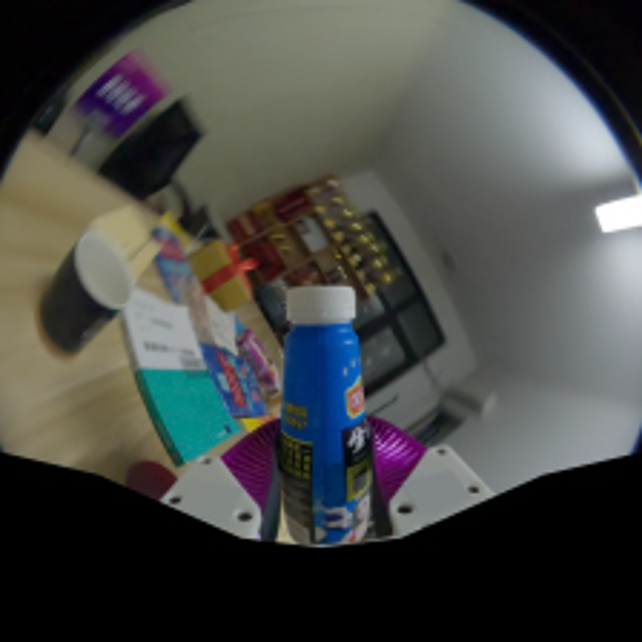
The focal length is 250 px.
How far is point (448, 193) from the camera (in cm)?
227.1
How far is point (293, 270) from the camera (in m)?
3.117
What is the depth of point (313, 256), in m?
3.152
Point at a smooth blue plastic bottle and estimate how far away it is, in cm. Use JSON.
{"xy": [322, 402], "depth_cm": 10.2}
